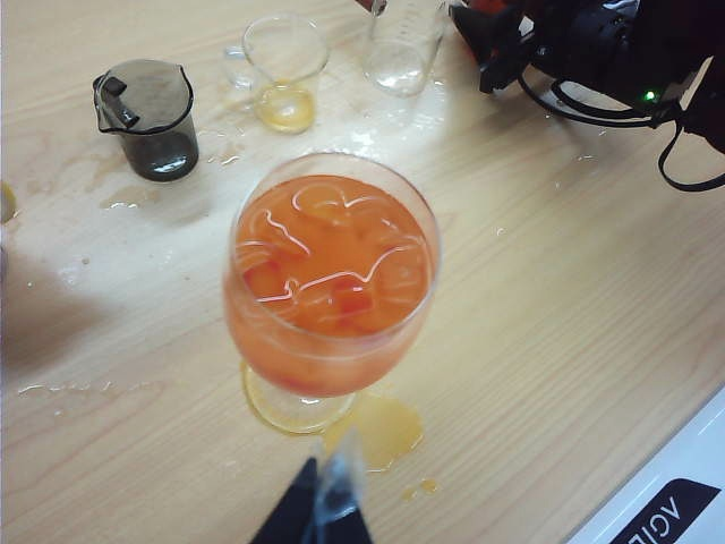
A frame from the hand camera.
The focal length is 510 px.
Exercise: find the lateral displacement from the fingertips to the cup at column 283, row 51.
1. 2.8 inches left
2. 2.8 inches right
1
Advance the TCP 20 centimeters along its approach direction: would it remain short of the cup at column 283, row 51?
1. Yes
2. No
1
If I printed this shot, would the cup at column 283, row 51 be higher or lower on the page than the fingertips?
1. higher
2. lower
1
